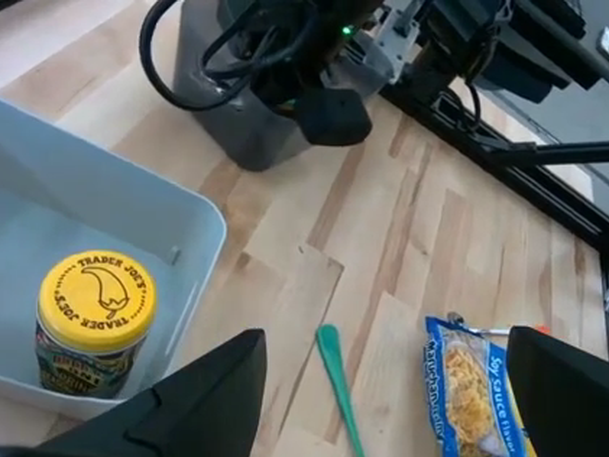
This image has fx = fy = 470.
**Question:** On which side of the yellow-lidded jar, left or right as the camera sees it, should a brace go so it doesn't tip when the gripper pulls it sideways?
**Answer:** right

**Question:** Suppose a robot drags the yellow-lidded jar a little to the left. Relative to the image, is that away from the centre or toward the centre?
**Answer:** away from the centre

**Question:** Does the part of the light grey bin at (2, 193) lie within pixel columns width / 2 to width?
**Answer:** no

